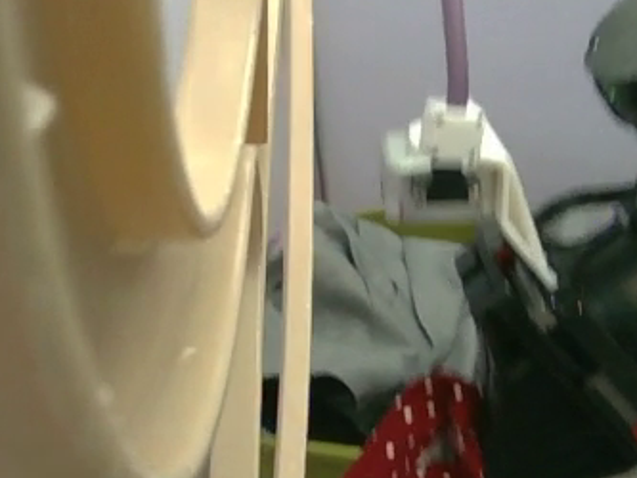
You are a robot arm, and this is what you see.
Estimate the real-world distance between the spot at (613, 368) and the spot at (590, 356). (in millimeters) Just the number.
10
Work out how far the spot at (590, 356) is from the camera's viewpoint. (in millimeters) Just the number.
336
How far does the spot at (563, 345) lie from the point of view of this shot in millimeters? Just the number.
340
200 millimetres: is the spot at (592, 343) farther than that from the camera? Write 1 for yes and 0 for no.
1
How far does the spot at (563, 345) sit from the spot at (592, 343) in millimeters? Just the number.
11
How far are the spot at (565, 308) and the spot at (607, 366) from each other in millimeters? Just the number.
27
